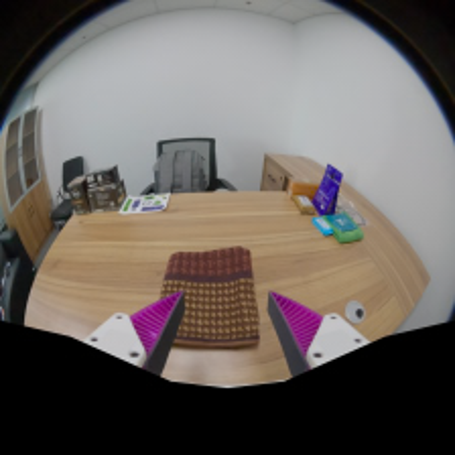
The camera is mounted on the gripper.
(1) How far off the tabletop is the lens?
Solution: about 32.7 centimetres
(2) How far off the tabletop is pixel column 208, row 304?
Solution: about 3.3 centimetres
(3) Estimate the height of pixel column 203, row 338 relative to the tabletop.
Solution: about 2.9 centimetres
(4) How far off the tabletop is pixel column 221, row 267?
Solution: about 5.4 centimetres
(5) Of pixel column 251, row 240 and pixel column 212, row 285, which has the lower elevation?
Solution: pixel column 251, row 240
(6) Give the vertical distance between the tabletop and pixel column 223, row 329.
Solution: about 3.1 centimetres
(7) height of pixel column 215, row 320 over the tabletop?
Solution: about 3.1 centimetres
